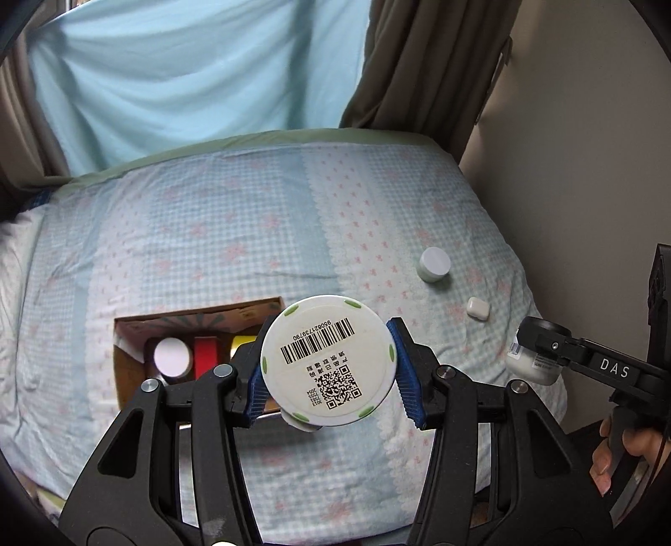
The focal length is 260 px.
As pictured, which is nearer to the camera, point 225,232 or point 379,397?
point 379,397

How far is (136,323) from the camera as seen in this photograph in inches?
13.14

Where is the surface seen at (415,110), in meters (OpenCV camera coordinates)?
(0.290, -0.529, 0.793)

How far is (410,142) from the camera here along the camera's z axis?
2.600ft

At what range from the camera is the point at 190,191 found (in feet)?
1.891

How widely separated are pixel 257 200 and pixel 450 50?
756 mm

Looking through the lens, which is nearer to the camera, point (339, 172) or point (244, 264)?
point (244, 264)

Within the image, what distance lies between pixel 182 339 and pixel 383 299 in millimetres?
406

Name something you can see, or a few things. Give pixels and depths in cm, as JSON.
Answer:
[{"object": "cardboard box", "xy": [126, 361], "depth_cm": 30.8}, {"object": "bed", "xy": [210, 235], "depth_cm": 52.4}, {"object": "white bottle", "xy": [329, 361], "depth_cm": 7.7}]

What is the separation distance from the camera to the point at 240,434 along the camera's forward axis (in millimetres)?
343

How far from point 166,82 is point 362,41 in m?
0.709

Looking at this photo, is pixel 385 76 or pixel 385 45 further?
pixel 385 76

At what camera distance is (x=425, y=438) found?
370mm

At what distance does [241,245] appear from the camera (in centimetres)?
52.4

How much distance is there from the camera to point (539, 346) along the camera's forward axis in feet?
0.463

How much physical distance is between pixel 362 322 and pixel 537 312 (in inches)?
28.57

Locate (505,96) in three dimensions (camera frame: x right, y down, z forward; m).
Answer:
(0.597, -0.560, 0.624)

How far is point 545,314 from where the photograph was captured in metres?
0.627
